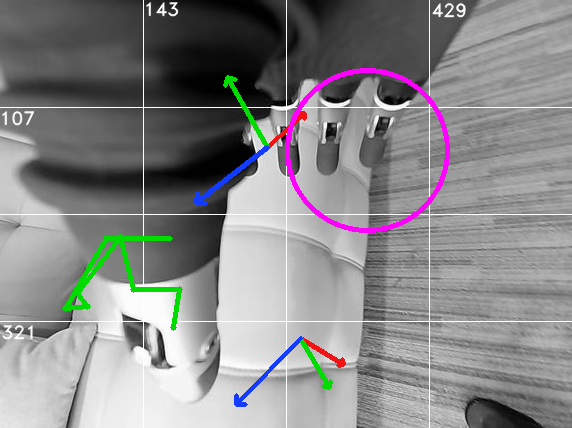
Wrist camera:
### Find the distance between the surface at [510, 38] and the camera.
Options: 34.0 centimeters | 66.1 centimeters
66.1 centimeters

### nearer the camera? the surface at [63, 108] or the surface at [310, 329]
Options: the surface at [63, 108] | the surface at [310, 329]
the surface at [63, 108]

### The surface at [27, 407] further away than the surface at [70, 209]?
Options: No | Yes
Yes

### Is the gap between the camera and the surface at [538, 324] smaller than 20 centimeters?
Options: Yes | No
No

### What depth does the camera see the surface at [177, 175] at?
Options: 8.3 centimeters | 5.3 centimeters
5.3 centimeters

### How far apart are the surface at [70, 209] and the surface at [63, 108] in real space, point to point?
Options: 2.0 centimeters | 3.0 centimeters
2.0 centimeters

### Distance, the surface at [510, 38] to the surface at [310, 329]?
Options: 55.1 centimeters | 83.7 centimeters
83.7 centimeters

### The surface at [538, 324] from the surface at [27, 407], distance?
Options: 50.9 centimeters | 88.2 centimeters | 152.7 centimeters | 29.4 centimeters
88.2 centimeters

